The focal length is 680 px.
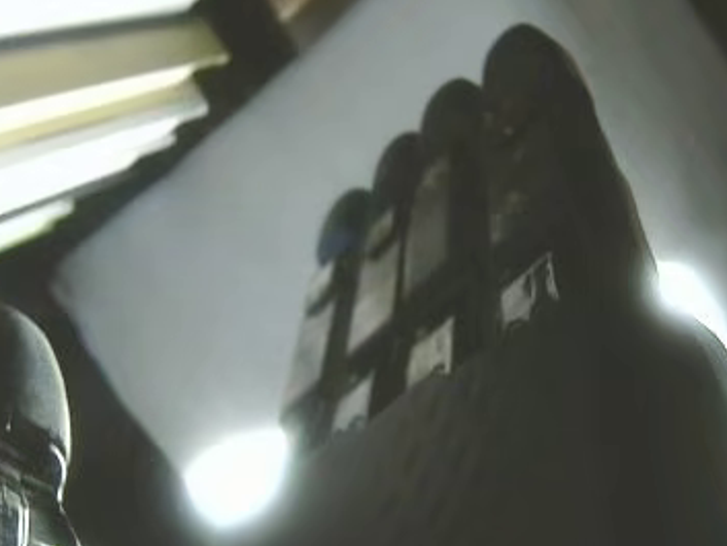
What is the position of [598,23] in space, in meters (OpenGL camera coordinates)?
(0.125, 0.132, -0.373)

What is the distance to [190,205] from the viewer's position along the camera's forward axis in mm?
511

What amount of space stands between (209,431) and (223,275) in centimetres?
16.0

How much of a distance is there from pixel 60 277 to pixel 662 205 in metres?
0.51

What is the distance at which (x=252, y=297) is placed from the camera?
51.0 centimetres

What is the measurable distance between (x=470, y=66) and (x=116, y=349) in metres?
0.41

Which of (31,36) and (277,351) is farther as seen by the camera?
(277,351)

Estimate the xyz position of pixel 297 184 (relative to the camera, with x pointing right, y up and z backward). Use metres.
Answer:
(-0.045, 0.059, -0.458)

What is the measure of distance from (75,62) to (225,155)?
22.9 centimetres

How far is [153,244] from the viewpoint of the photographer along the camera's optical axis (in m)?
0.54

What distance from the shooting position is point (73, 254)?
0.60 m

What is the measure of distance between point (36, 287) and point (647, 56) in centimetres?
53.0

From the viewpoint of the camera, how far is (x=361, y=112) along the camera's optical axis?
41.9cm

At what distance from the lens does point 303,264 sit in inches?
18.74

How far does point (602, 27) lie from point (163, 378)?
439 mm

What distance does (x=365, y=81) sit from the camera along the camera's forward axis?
1.352ft

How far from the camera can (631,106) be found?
0.36 meters

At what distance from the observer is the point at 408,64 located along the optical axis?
396 millimetres

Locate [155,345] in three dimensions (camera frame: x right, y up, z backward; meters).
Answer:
(-0.182, -0.063, -0.585)

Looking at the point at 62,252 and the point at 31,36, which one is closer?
the point at 31,36
